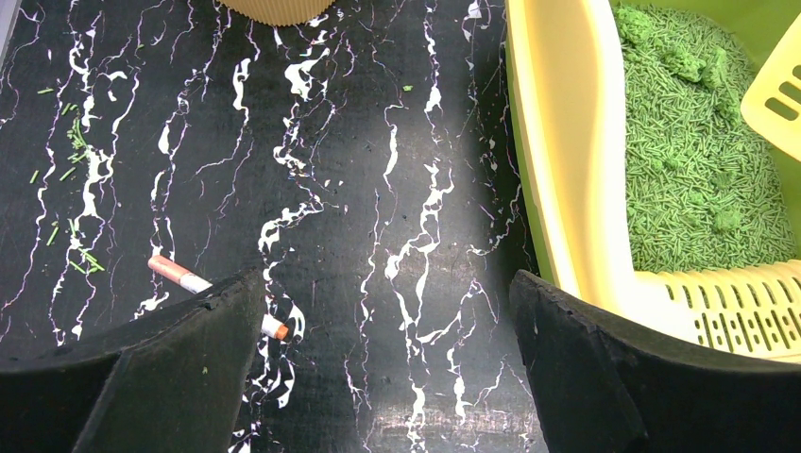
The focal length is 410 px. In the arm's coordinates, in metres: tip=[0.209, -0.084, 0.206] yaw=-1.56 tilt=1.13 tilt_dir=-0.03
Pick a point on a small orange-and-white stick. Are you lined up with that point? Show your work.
Small orange-and-white stick: pixel (165, 268)
Going straight down, the gripper lands at: (367, 309)
Gap right in the picture ≈ -0.161 m
Gap up in the picture ≈ 0.030 m
Picture right, in the arm's axes = (cos(yaw), sin(yaw)) = (cos(-1.56), sin(-1.56)) = (0.011, -1.000)
Picture up, in the arm's axes = (-sin(yaw), cos(yaw)) = (1.000, 0.011)
Move = gap right · picture right + gap up · picture up = -0.161 · (0.011, -1.000) + 0.030 · (1.000, 0.011) = (0.028, 0.161) m
New position = tip + move = (0.209, -0.084) + (0.028, 0.161) = (0.237, 0.077) m
Distance to move = √(0.028² + 0.161²) = 0.163 m
Lined up (within 0.02 m)? 0.163 ≥ 0.02, so no
